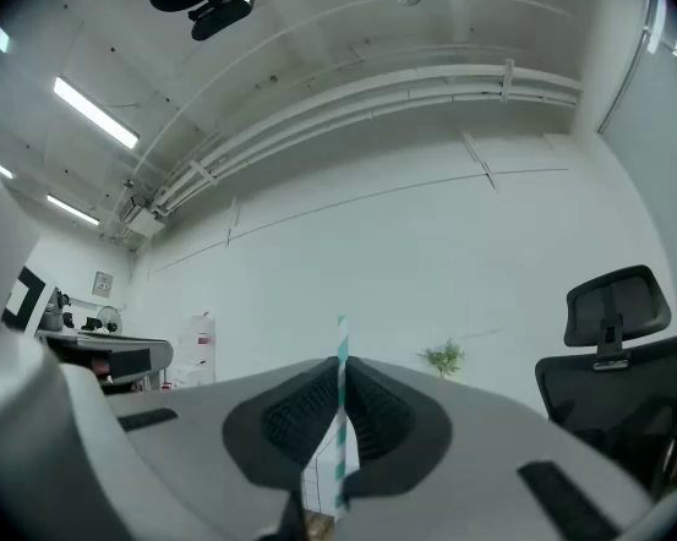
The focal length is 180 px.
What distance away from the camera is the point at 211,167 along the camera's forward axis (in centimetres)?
163.8

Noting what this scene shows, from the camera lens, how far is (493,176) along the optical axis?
1014mm

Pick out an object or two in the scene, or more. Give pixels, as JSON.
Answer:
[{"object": "straw", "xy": [339, 433]}]

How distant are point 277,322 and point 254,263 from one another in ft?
1.973

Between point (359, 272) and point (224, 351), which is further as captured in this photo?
point (224, 351)

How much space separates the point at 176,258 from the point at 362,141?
3.009 meters

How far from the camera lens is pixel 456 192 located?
1094 millimetres

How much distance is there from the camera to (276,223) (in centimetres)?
161.7

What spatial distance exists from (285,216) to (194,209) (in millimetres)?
2188

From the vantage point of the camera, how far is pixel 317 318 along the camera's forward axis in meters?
1.214

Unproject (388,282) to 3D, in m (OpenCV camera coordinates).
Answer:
(0.307, 0.072, 1.107)

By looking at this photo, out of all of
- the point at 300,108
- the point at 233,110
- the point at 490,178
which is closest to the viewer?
the point at 490,178

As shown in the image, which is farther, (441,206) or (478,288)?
(441,206)

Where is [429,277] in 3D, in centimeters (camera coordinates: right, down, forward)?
(53.4, 4.1, 102.6)

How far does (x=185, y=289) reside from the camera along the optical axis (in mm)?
1984

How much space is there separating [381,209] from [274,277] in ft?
3.182

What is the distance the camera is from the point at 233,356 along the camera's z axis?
4.622 ft

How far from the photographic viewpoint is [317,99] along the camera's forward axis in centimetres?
108.6
